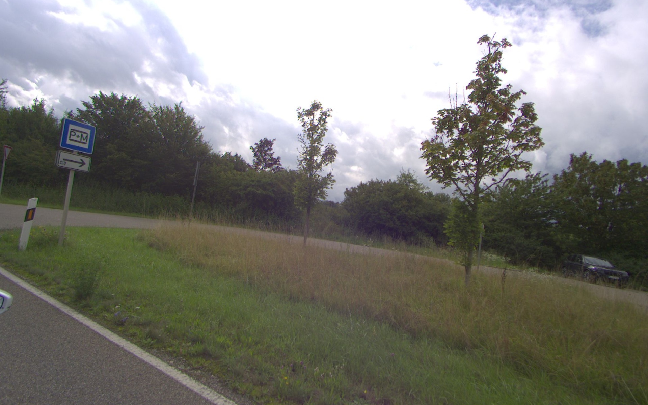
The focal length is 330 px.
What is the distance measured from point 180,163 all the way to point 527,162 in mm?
22603

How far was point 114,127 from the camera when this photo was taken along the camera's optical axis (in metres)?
24.8

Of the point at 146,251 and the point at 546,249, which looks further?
the point at 546,249

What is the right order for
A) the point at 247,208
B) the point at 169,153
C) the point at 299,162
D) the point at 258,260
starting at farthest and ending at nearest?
the point at 247,208 → the point at 169,153 → the point at 299,162 → the point at 258,260

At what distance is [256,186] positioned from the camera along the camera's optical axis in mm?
25337

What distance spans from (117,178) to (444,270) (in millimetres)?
23452

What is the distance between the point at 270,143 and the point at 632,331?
32862 millimetres

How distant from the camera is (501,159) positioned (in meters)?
7.77

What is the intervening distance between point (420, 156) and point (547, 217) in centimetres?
2560

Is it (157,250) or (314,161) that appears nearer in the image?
(157,250)

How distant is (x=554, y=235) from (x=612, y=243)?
17.1 feet

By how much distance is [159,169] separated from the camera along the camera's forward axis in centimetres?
2478

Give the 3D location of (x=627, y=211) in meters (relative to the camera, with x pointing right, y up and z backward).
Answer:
(22.72, 0.00, -25.02)

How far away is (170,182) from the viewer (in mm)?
24000

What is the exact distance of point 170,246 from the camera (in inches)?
349

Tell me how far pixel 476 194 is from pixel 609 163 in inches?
1103

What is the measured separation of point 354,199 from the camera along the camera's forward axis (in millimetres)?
27016

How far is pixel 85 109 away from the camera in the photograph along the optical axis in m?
24.5

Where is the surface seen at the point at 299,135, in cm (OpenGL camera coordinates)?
(-98, 277, -1255)

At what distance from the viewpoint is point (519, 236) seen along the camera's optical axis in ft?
87.0

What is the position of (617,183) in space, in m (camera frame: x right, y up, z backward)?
(23.04, 2.18, -26.32)

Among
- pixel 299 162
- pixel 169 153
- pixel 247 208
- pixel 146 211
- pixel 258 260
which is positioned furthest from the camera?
pixel 247 208
